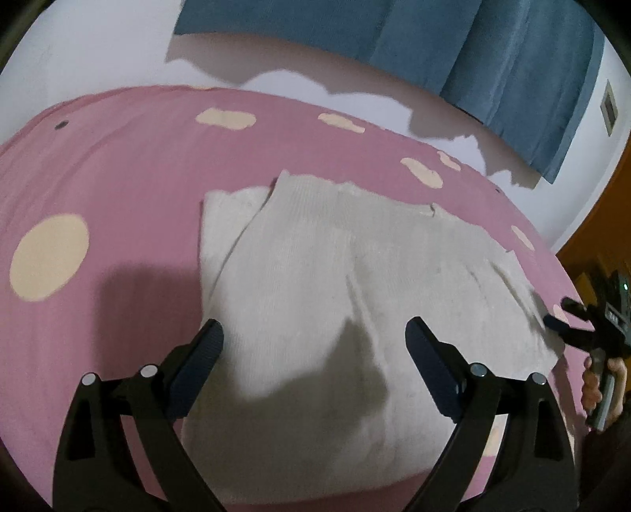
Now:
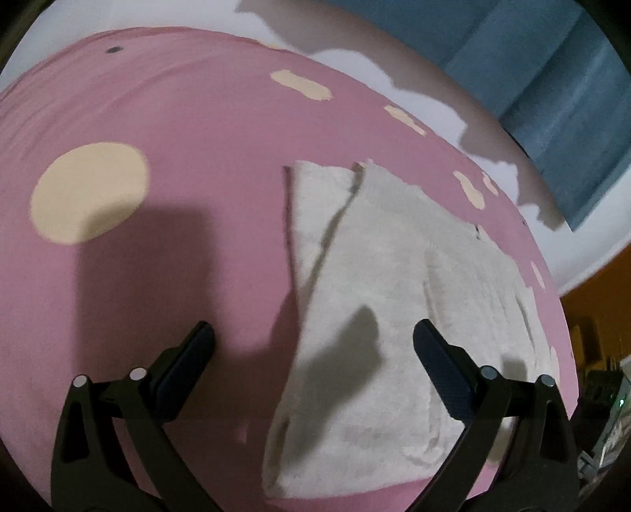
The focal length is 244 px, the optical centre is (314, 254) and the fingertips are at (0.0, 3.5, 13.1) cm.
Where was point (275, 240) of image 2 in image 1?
[189, 267]
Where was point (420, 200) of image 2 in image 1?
[351, 195]
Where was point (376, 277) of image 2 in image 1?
[280, 283]
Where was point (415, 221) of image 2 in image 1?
[333, 219]
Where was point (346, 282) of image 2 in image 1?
[242, 295]
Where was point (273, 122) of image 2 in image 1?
[191, 163]
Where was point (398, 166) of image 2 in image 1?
[326, 169]
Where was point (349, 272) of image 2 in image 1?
[246, 285]
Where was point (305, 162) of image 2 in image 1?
[213, 192]
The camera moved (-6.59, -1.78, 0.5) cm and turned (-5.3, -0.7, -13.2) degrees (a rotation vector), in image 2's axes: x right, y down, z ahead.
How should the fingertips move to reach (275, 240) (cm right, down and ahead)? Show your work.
Same point in image 1: (189, 267)
Lens distortion: too large to triangulate
Estimated depth ≈ 15.1 cm
Right of the camera = (x - centre x) * depth / focal length = (275 - 314) * 15.1 / 244 = -2.4 cm
Down from the camera = (y - centre y) * depth / focal length = (240 - 254) * 15.1 / 244 = -0.9 cm
From the fingertips = (right, down, depth) - fingertips = (-2.4, -0.9, 15.1) - (0.0, 3.5, 13.1) = (-2.4, -4.4, 2.0) cm
Is that point where the fingertips would close? no
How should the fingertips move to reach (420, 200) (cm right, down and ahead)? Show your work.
Same point in image 1: (351, 195)
Lens distortion: too large to triangulate
Estimated depth ≈ 25.5 cm
Right of the camera ≈ 12.2 cm
Down from the camera ≈ -6.3 cm
From the fingertips = (right, down, depth) - fingertips = (12.2, -6.3, 25.5) - (0.0, 3.5, 13.1) = (12.2, -9.8, 12.4) cm
Is that point where the fingertips would close? no
